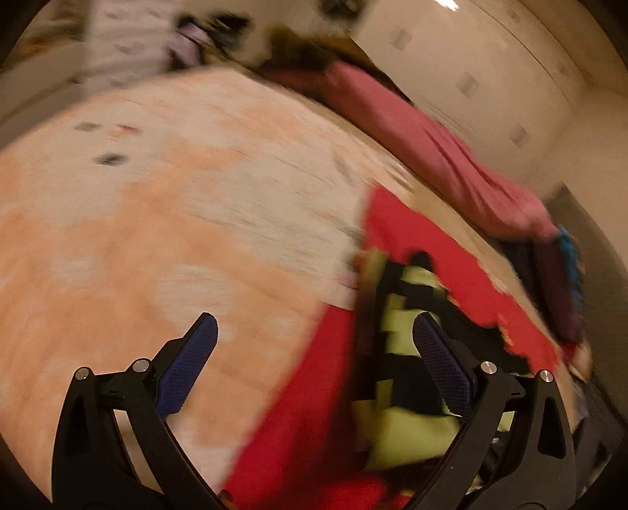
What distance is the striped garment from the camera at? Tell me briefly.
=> Estimated at 6.6 inches.
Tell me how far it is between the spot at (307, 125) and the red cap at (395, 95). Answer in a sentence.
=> I can't answer that: there isn't a red cap in the photo.
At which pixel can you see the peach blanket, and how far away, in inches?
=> (157, 235), 7.7 inches
